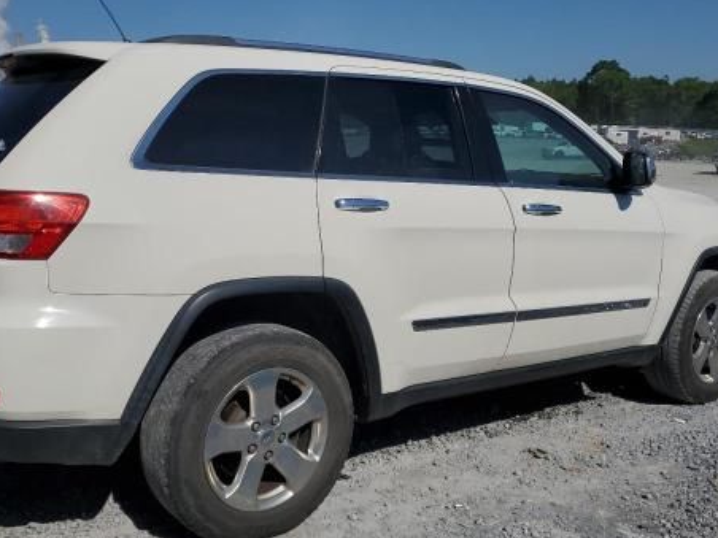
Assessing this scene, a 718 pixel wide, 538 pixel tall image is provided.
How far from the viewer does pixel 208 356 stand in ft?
9.19

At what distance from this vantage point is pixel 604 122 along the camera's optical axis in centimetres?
7788

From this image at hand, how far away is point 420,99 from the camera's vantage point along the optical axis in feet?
11.8

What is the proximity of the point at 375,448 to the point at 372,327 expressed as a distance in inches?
40.7

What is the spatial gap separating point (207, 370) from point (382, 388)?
842 millimetres

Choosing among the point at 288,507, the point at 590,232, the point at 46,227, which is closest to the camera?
the point at 46,227

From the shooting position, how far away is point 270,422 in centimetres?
298

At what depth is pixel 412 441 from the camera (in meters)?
4.10

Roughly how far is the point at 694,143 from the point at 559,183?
183 ft

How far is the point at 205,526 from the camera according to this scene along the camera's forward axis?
2.86 meters

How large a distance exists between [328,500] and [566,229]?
1.69 metres

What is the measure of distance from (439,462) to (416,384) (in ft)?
1.90

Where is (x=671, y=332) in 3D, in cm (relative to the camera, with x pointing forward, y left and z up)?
(459, -174, -36)

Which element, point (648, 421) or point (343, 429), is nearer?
point (343, 429)

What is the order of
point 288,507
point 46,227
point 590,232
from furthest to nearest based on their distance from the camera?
point 590,232 → point 288,507 → point 46,227

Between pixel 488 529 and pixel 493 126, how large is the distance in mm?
1803

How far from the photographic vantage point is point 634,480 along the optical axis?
3.73 m

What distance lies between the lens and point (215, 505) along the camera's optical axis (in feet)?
9.37

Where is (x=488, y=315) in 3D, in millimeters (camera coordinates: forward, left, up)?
(3606, -573, -205)

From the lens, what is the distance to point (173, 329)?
2.72 metres

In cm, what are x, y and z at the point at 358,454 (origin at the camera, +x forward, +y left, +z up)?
(391, 0, -90)

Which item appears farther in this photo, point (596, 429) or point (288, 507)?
point (596, 429)
